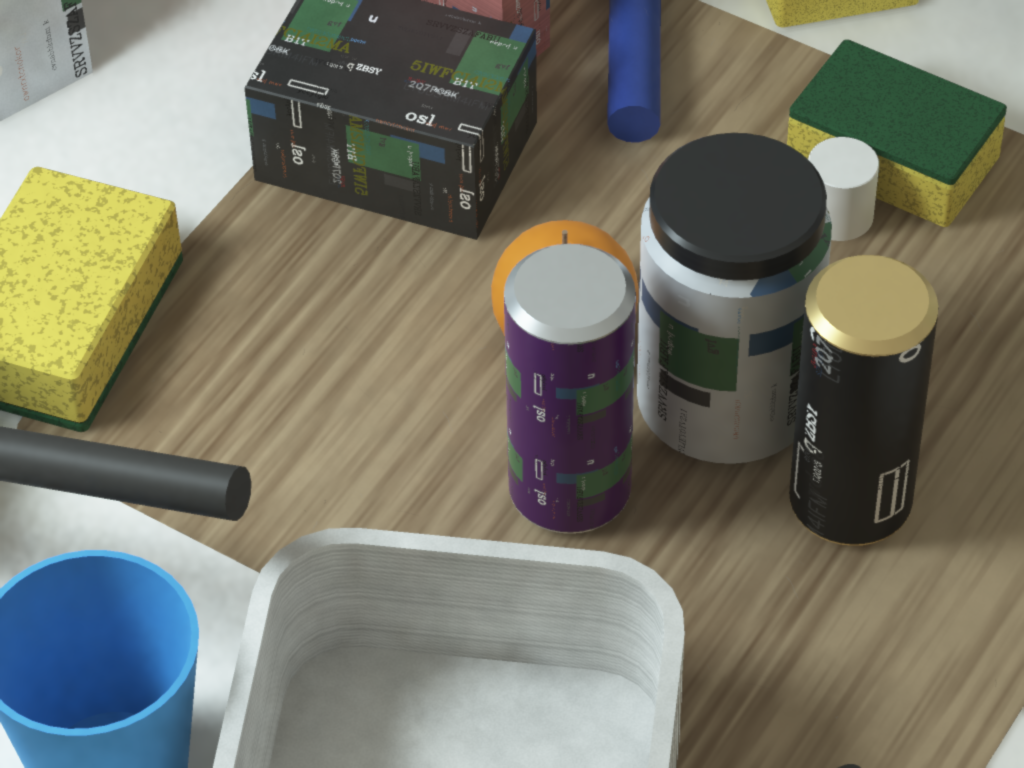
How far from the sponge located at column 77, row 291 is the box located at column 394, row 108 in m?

Roughly 0.17 metres in a straight line.

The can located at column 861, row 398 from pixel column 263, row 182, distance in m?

Roughly 0.35 metres.

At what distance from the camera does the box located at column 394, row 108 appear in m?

Somewhere near 1.46 metres.

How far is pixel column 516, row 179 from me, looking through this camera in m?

1.52 metres or so.

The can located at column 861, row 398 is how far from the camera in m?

The depth is 1.30 metres.

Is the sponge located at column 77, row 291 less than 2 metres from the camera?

Yes.

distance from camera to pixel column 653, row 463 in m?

1.41 metres from the camera.

